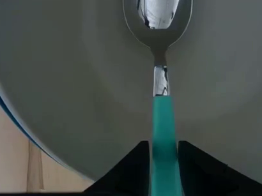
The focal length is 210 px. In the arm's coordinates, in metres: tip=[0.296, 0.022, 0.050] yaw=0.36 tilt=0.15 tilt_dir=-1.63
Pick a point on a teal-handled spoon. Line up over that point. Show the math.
Teal-handled spoon: at (162, 121)
Where the gripper would land: (165, 153)
Offset right in the picture: about -0.003 m
Offset up in the picture: about 0.018 m
Picture right, in the arm's axes = (cos(yaw), sin(yaw)) = (cos(0.36), sin(0.36)) = (0.936, 0.352)
Picture up, in the arm's axes = (-sin(yaw), cos(yaw)) = (-0.352, 0.936)
Move = offset right * picture right + offset up * picture up = -0.003 * (0.936, 0.352) + 0.018 * (-0.352, 0.936) = (-0.009, 0.016) m
Target = tip + move = (0.296, 0.022) + (-0.009, 0.016) = (0.287, 0.038) m
Distance to move = sqrt((-0.009)^2 + 0.016^2) = 0.018 m
Lined up before the move (within 0.02 m)? 0.018 < 0.02, so yes
